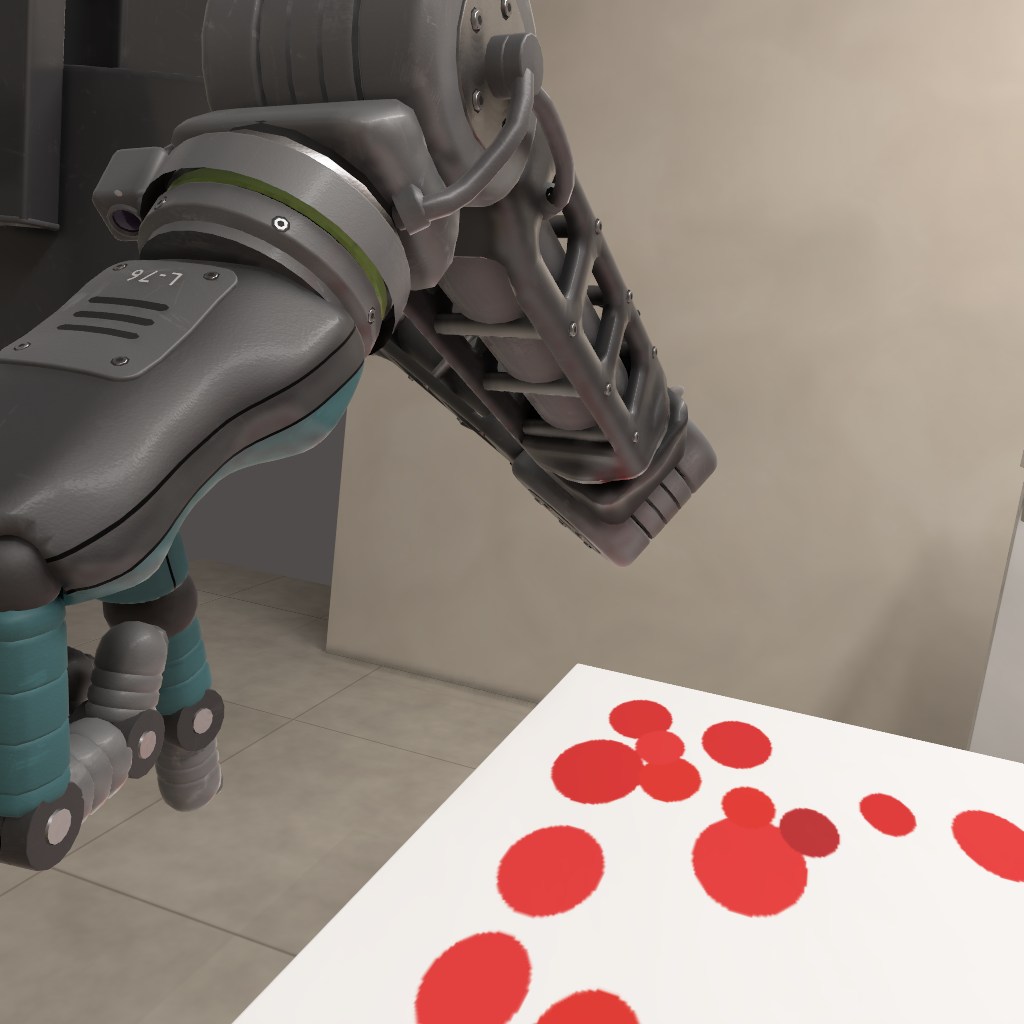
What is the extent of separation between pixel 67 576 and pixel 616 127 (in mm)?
2544

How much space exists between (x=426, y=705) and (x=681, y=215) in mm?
1499

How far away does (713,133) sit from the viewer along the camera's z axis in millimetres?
2376

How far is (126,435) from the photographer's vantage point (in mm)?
164

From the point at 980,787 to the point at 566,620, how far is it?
206.5 cm

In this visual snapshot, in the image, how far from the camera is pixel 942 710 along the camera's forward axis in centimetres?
236.4

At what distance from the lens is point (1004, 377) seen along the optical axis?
7.303ft

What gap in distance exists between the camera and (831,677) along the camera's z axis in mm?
2444

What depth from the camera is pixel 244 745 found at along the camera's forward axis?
7.351 ft

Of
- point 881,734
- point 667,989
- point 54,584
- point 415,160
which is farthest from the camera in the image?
point 881,734

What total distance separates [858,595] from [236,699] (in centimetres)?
166.5

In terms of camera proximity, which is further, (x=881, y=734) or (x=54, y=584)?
(x=881, y=734)

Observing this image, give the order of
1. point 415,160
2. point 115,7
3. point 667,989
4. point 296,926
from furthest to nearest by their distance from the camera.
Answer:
point 296,926 > point 115,7 > point 667,989 > point 415,160

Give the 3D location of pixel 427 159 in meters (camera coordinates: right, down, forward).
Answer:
(-0.021, -0.087, 0.230)

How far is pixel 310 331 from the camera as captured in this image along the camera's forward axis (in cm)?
20.0

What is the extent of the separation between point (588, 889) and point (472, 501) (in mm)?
2294

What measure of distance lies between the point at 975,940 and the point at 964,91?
89.46 inches

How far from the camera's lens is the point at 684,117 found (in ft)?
7.86

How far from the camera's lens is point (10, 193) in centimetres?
73.5

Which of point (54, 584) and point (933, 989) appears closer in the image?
point (54, 584)

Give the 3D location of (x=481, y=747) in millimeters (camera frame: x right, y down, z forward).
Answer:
(-78, 605, 2388)

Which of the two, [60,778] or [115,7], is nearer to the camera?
[60,778]

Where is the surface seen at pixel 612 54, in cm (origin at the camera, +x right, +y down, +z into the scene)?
(26.3, -119.8, 243.4)
